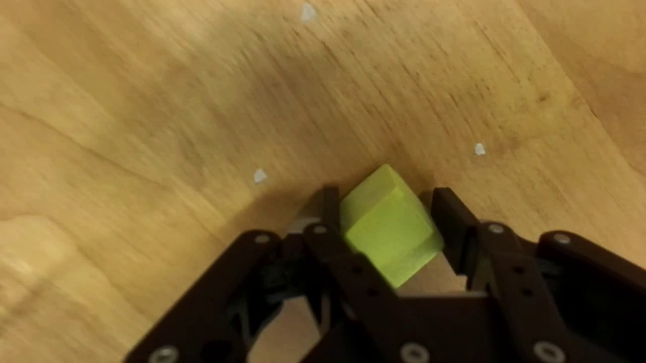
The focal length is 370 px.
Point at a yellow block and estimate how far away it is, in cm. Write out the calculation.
Pixel: (393, 231)
Opposite edges: (355, 187), (422, 266)
Size in the image = sqrt((422 - 355)^2 + (266 - 187)^2) = 104 px
Real size: about 4.3 cm
Depth = focal length * real size / size in the image = 370 * 4.3 / 104 = 15.3 cm
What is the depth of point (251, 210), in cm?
17.0
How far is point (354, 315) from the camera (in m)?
0.081
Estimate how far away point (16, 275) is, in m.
0.172
